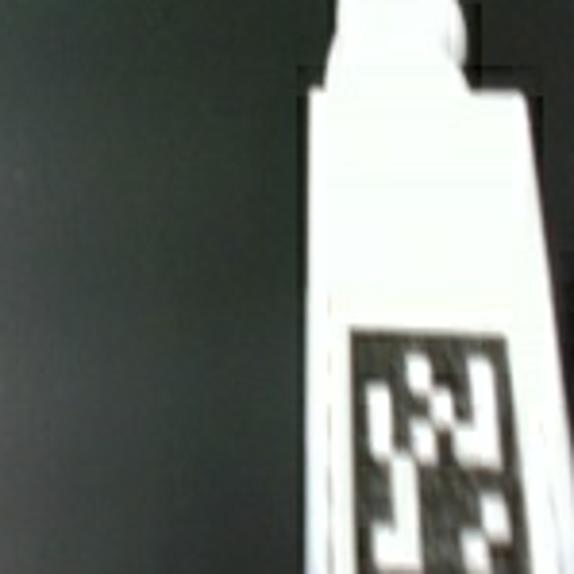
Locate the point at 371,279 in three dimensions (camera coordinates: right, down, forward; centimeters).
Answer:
(1.1, -0.1, 8.0)

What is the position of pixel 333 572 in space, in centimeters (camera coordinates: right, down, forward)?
(0.5, 1.8, 6.7)

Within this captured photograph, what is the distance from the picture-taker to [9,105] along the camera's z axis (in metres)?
0.13

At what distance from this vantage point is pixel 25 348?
11.2 cm

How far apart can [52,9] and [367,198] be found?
9.1 cm

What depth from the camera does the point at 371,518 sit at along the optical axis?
6.9cm

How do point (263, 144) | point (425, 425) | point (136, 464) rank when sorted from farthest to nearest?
point (263, 144), point (136, 464), point (425, 425)

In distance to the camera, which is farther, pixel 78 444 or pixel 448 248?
pixel 78 444

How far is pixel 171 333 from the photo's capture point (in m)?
0.11

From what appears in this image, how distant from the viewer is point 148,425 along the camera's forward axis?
10.7 centimetres

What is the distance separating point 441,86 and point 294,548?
1.86 inches

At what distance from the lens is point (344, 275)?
8.0 centimetres

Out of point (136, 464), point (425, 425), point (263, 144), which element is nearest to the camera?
point (425, 425)

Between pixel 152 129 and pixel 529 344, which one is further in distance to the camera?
pixel 152 129

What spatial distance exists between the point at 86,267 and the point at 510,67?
91mm

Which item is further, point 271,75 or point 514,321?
point 271,75

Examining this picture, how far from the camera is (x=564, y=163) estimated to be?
0.12 meters

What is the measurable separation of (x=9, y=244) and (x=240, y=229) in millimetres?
46

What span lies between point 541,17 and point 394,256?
7.6 cm

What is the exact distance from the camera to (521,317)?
77 millimetres

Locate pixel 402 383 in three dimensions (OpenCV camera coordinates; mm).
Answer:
(14, 7, 75)

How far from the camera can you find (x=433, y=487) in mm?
70

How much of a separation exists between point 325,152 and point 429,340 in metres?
0.02
